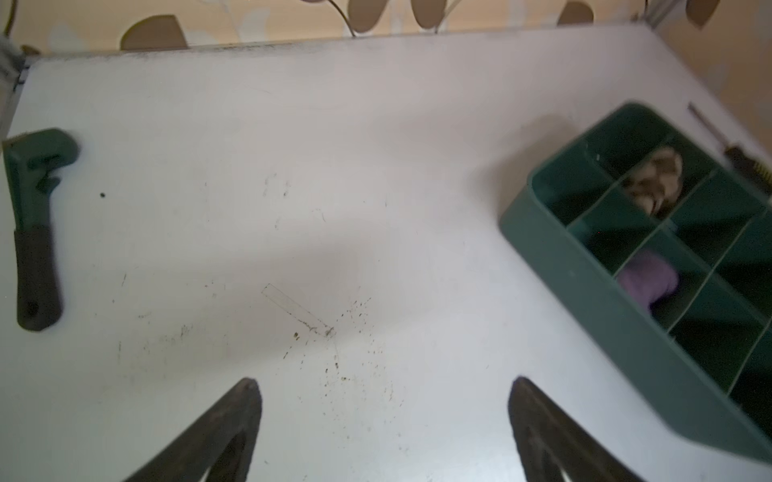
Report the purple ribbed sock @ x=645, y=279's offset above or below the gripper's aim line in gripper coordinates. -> 6.8 cm down
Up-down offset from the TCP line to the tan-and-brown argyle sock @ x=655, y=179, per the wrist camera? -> 0.7 cm up
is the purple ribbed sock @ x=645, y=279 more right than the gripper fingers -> yep
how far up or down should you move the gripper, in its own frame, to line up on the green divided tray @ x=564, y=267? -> 6.1 cm down
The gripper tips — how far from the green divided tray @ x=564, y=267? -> about 26.5 cm
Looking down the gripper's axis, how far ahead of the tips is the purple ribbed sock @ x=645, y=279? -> about 16.4 cm
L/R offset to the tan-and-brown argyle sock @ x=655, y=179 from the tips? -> 32.1 cm right
